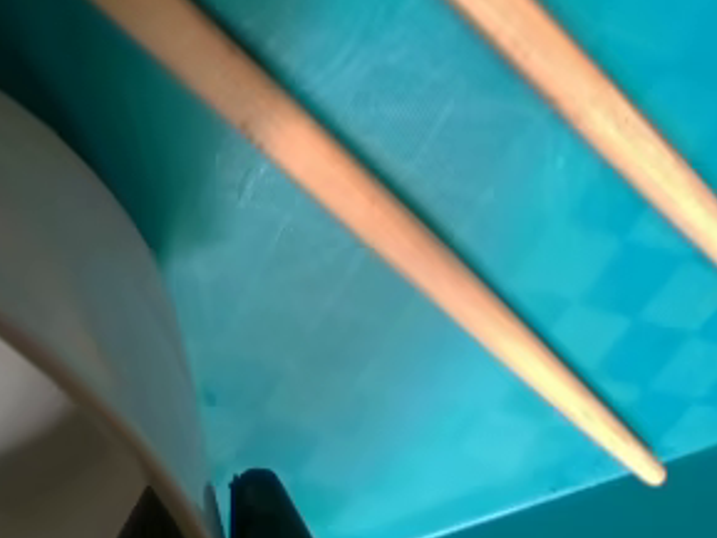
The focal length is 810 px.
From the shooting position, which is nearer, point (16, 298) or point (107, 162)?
point (16, 298)

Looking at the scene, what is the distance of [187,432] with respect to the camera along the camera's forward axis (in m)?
0.082

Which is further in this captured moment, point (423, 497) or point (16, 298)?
point (423, 497)

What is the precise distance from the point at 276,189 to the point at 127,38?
2.9 cm

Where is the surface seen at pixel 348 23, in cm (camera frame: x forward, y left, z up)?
(9.5, 0.1, 2.9)

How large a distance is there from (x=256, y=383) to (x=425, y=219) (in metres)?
0.038

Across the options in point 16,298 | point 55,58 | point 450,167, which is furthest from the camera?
point 450,167

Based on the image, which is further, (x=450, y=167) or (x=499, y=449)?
(x=499, y=449)

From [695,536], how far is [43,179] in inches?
5.48

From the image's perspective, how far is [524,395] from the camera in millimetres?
144

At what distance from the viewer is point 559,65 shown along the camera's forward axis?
10.3 centimetres

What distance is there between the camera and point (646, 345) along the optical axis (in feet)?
0.467

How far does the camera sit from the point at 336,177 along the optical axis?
104 millimetres

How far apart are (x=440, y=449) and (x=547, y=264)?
4.2 cm

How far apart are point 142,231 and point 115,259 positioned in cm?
2.2

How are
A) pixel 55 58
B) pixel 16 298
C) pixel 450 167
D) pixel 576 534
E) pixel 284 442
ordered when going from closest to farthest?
pixel 16 298 < pixel 55 58 < pixel 450 167 < pixel 284 442 < pixel 576 534

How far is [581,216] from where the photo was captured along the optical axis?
0.398 feet

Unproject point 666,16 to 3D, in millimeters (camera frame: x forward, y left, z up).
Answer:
(106, -38, 32)

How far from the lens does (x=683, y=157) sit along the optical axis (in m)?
0.120

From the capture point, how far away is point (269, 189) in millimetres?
107

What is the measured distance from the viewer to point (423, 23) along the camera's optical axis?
9.7 centimetres

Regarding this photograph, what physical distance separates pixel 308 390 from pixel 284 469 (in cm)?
2.0

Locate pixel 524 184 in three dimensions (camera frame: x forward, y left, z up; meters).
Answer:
(0.115, -0.022, 0.012)
